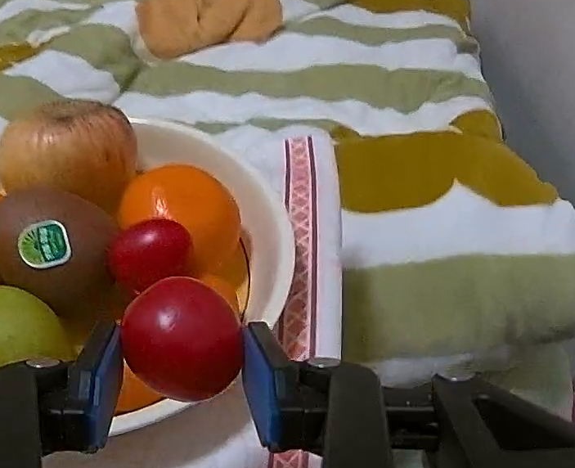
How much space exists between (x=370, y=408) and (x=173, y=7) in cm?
83.5

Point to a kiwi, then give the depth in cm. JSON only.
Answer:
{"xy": [51, 246], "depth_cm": 23.6}

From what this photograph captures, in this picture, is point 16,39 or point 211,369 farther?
point 16,39

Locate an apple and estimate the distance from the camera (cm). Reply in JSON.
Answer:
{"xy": [65, 152], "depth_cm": 27.2}

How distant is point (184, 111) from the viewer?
72.9 centimetres

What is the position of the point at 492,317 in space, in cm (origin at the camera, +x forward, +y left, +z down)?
(45.3, -16.0, 6.4)

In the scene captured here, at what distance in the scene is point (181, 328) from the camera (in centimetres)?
13.5

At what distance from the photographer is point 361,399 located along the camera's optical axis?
9.1 centimetres

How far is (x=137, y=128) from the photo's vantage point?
339 millimetres

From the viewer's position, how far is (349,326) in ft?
1.507

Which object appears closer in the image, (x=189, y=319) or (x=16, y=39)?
(x=189, y=319)

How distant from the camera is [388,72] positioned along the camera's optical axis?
30.47 inches

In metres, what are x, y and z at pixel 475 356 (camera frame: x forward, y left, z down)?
(0.468, -0.152, 0.097)

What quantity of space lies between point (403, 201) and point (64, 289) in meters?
0.317

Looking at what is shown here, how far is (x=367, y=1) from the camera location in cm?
93.5

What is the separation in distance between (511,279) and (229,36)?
0.567 meters

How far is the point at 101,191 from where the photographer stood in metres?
0.284

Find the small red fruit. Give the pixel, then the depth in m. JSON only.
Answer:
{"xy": [182, 336], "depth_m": 0.135}

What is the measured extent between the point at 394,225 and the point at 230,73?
401mm

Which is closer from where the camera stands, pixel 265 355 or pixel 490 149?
pixel 265 355
